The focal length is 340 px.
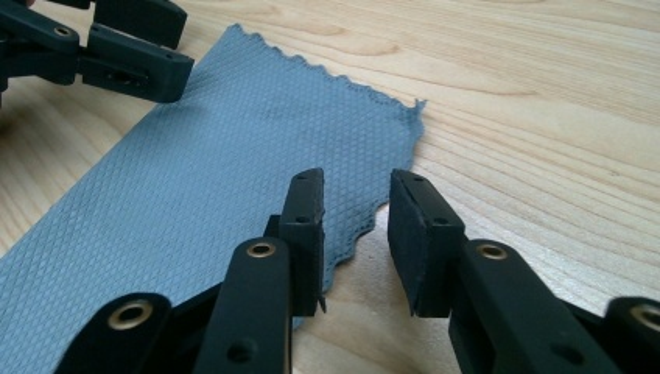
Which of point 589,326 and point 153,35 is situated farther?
point 153,35

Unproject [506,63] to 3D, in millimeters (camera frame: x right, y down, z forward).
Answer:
(79, -55, 151)

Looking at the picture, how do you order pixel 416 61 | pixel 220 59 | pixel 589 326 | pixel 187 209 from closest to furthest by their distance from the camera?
pixel 589 326, pixel 187 209, pixel 416 61, pixel 220 59

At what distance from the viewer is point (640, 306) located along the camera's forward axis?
0.06 m

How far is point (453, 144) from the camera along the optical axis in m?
0.13

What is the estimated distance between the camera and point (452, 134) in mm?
137

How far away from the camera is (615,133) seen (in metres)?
0.12

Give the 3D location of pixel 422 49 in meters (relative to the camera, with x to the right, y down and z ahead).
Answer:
(0.045, -0.067, 0.164)

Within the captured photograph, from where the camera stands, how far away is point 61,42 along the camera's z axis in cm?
12.0

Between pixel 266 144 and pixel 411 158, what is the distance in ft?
0.21

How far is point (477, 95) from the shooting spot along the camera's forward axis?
0.14 meters

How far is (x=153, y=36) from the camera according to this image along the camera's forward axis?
0.18 meters

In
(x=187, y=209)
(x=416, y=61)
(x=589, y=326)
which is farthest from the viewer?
(x=416, y=61)

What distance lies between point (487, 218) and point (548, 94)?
65 millimetres

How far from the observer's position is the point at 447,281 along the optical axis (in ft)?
0.24

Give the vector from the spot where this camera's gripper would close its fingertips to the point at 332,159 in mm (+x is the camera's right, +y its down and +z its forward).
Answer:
(-8, -18, 28)

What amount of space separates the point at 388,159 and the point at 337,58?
0.222 feet

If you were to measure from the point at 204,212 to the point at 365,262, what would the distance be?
68 millimetres

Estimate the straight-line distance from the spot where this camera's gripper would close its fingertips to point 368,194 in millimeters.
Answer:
18

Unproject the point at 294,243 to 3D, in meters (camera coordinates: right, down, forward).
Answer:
(-0.007, 0.012, 0.072)

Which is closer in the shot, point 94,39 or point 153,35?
point 94,39

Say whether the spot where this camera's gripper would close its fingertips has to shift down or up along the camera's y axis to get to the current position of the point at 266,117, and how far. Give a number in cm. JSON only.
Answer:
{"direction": "up", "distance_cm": 3.9}

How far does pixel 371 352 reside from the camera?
102 mm

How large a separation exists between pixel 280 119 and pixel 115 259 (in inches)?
3.51

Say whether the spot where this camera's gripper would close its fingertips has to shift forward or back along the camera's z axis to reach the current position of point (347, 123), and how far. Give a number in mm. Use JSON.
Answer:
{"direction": "forward", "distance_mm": 36}

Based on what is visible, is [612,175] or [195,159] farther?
[195,159]

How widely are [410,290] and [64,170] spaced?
173 mm
